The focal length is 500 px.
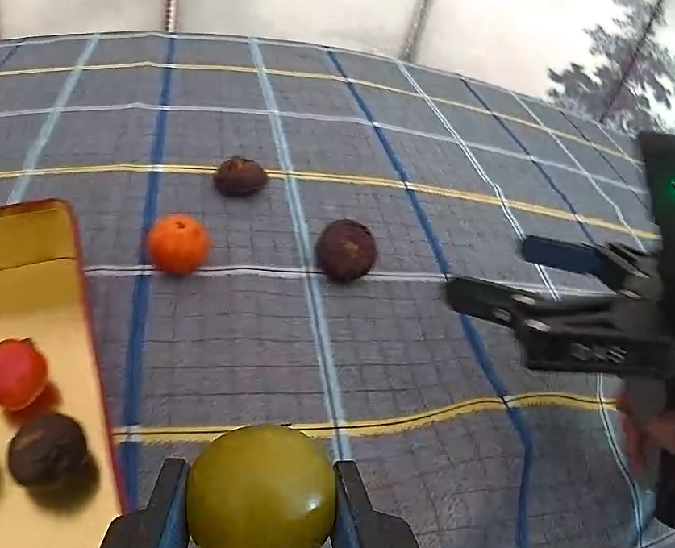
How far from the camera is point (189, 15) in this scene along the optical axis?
0.856 meters

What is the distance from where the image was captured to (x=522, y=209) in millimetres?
464

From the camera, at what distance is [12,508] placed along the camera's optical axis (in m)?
0.166

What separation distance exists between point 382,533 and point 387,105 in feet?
1.727

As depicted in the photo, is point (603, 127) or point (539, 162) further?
point (603, 127)

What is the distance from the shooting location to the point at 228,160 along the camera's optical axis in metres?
0.353

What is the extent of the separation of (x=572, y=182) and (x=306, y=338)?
1.469ft

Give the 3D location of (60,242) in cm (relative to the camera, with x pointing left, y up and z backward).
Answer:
(15.9, 2.3, -25.7)

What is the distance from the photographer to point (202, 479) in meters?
0.092

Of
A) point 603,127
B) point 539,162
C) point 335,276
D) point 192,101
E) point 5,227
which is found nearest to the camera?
point 5,227

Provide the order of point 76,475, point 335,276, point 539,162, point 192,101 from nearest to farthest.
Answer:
1. point 76,475
2. point 335,276
3. point 192,101
4. point 539,162

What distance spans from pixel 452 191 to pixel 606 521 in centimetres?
30.3

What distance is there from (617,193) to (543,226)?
0.242m

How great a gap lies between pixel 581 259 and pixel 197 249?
237mm

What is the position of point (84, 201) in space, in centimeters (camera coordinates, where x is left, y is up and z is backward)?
(17.5, 5.6, -31.5)

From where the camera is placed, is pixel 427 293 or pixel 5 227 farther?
pixel 427 293

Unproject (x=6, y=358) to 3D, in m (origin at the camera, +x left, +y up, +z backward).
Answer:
(0.152, -0.035, -0.190)

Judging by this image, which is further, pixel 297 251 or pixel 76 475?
pixel 297 251

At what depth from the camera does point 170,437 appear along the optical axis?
21.5cm

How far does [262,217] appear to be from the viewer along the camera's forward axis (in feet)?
1.136

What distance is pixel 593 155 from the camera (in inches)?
26.29

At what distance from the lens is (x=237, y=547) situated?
85 mm

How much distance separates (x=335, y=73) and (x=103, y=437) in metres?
0.509
